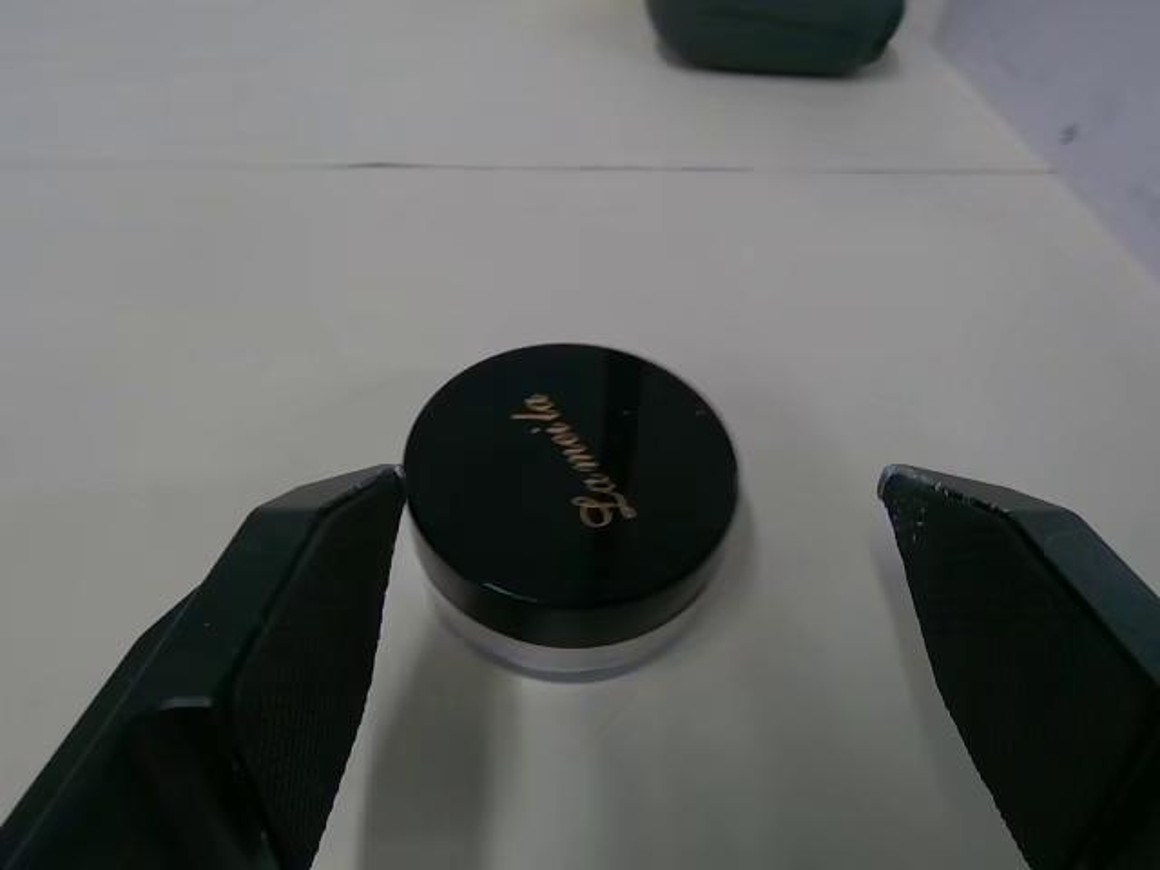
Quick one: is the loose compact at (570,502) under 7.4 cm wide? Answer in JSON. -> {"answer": true}
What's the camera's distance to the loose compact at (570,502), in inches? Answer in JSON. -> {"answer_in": 3.7}
